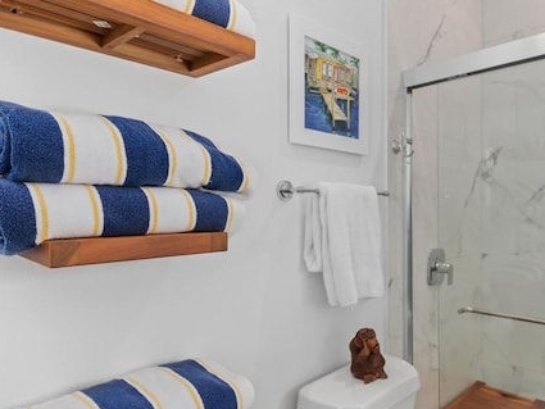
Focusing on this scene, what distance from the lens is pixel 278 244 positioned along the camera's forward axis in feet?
3.82

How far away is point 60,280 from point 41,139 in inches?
11.4

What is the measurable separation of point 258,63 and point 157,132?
1.47 feet

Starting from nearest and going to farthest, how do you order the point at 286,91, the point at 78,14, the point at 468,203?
the point at 78,14
the point at 286,91
the point at 468,203

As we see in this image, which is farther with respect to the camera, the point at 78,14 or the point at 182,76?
the point at 182,76

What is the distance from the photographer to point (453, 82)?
56.2 inches

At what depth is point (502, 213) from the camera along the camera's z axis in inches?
54.7

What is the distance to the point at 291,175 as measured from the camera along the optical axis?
1198mm

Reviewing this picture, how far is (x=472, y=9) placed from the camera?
77.2 inches

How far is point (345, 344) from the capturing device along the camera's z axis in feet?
4.43

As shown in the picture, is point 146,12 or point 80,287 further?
point 80,287

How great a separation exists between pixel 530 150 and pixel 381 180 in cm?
45

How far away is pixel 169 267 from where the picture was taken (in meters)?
0.95

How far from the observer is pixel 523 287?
137cm

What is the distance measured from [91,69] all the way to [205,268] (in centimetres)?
45

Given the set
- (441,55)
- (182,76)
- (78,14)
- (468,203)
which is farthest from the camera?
(441,55)

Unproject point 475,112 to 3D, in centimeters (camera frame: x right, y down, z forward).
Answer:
(65, -29, 141)

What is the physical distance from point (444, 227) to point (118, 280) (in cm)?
108

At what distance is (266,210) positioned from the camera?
113 cm

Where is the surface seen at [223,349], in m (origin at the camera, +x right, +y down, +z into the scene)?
(-0.11, 0.33, 1.04)

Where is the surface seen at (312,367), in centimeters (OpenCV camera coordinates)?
(11, 45, 124)

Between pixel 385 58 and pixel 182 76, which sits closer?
pixel 182 76

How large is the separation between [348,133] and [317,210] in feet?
0.95
